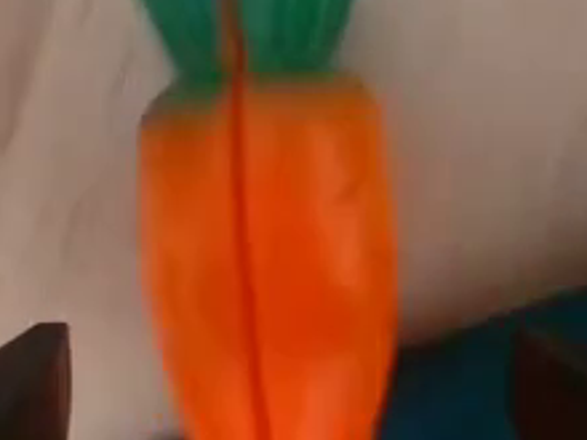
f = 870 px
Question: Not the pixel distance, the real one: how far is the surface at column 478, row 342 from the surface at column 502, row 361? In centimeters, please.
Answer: 0.5 centimeters

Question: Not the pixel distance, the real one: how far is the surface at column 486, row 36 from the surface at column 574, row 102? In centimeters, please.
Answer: 1.8 centimeters

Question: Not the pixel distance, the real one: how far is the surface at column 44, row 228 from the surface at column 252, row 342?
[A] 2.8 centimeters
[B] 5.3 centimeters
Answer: B

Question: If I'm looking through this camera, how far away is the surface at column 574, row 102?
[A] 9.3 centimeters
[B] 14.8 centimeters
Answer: B

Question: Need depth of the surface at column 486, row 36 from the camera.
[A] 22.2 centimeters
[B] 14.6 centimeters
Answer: B

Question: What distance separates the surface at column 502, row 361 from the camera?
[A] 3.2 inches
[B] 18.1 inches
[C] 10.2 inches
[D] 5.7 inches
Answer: D

